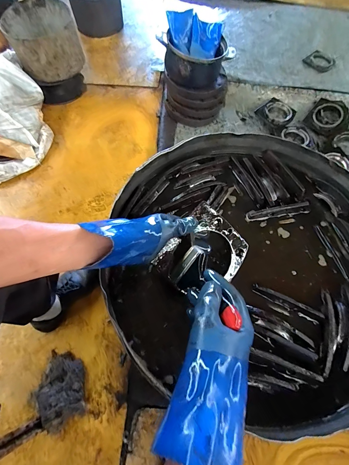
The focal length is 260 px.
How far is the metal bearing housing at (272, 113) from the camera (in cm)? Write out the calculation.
Edges: (263, 104), (289, 123)
Real size ≈ 14.7 cm
Size in pixels = √((289 - 263)² + (123 - 104)²) = 32 px
Distance = focal length × real size / size in pixels = 260 × 14.7 / 32 = 119.4 cm
